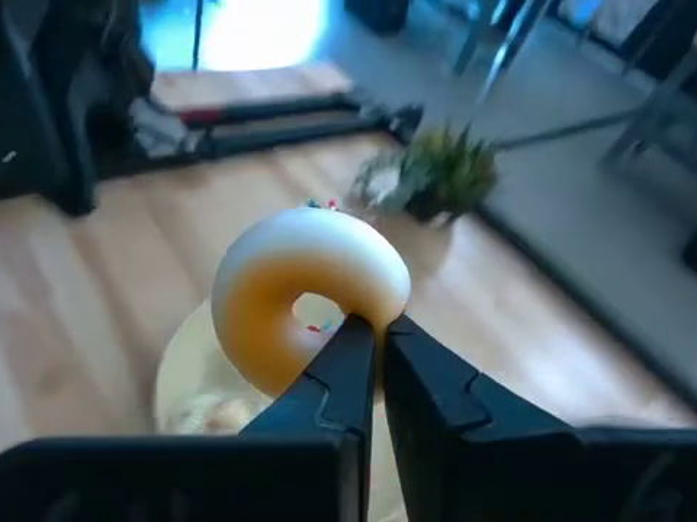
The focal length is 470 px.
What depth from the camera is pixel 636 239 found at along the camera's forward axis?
2226mm

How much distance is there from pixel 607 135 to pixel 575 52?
1.43 meters

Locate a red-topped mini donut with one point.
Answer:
(310, 297)

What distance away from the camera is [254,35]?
263.1 cm

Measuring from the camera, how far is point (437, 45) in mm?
3322

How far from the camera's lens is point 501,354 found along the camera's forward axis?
0.44 metres

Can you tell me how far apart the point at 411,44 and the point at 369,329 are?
348.9 cm

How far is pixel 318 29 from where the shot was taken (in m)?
2.94

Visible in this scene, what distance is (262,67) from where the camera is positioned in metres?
0.66

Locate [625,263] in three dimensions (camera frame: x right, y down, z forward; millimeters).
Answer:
(1201, 9, 2063)

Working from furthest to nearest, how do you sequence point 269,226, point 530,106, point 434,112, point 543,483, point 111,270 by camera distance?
point 530,106 → point 434,112 → point 111,270 → point 269,226 → point 543,483

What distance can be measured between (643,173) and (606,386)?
280.7 cm

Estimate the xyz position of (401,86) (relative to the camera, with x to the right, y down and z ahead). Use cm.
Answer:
(30.3, -100.8, 272.7)

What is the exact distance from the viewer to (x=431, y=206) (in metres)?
0.50

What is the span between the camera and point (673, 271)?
2.13m

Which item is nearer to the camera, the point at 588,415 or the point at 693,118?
the point at 588,415

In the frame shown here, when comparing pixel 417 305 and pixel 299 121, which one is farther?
pixel 299 121

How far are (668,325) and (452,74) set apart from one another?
194.6 centimetres
